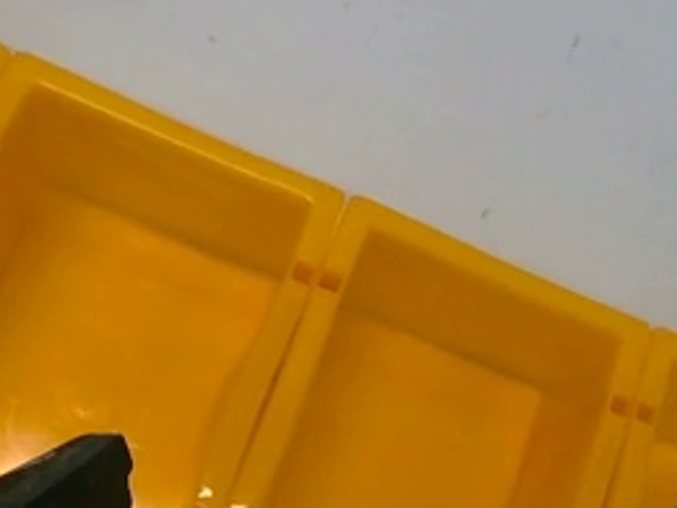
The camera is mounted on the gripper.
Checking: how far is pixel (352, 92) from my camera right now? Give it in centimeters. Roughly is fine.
Measured from the camera, pixel (352, 92) is 46 cm away.
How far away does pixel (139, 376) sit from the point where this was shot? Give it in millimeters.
The range from the camera to pixel (139, 376) is 401 mm.
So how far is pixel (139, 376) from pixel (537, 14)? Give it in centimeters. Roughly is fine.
The distance from pixel (139, 376) to pixel (537, 14) is 26 cm.
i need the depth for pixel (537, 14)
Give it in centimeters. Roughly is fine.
Pixel (537, 14) appears at a camera distance of 50 cm.
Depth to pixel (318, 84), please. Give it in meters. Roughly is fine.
Pixel (318, 84) appears at a camera distance of 0.46 m.
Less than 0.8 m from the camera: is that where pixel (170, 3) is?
yes
